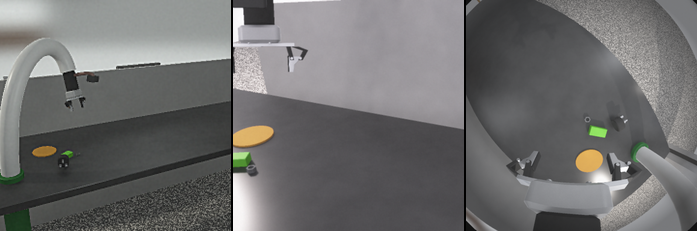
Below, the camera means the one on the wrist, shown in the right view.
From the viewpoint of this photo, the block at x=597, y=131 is 29.5 centimeters away.
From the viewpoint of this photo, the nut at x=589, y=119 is 29.7 centimeters away.
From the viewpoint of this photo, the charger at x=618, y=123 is 27.6 centimeters away.
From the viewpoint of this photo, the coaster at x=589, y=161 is 32.0 centimeters away.
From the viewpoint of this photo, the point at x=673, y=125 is 124.4 centimeters away.
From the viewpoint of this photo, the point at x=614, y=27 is 89.0 centimeters away.
